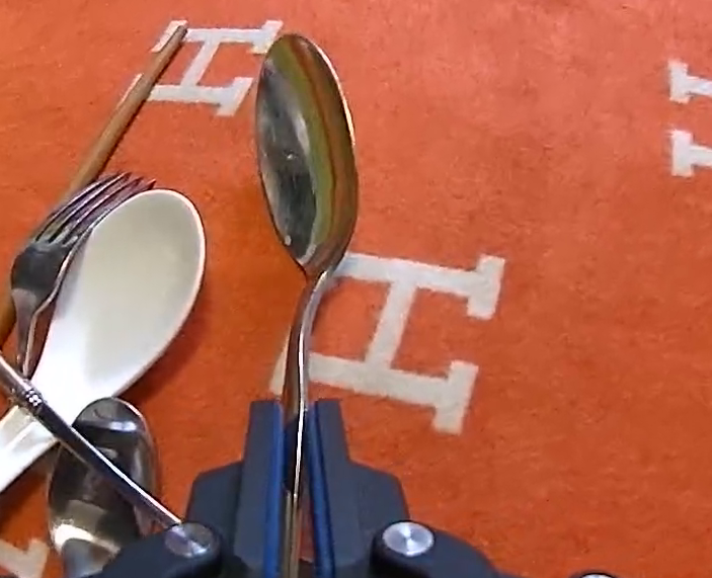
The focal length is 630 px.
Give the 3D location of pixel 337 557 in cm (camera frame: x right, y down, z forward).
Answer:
(-0.2, 3.6, 7.8)

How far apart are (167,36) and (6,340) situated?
0.397 feet

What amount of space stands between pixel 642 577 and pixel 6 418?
0.159 metres

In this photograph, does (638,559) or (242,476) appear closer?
(242,476)

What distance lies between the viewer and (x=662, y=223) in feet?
0.487

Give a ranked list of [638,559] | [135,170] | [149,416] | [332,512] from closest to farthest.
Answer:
[332,512] < [638,559] < [149,416] < [135,170]

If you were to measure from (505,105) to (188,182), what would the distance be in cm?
9.5

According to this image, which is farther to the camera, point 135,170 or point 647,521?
point 135,170

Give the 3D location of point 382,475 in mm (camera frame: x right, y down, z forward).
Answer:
(5, 31, 100)

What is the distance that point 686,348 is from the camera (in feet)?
0.442

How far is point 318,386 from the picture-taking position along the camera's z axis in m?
0.144

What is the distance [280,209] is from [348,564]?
90 millimetres

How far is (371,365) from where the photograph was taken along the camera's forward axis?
145 millimetres

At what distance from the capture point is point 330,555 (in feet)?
0.259

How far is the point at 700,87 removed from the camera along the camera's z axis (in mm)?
164

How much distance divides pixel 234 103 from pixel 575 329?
121 millimetres

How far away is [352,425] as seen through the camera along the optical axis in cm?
14.0

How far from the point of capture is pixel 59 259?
0.148 metres

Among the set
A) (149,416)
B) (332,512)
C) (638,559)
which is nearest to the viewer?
(332,512)

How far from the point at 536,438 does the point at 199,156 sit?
0.123m

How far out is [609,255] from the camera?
0.483 feet

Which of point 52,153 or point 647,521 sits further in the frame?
point 52,153

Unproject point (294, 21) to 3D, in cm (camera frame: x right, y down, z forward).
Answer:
(-2.0, -9.1, 19.6)
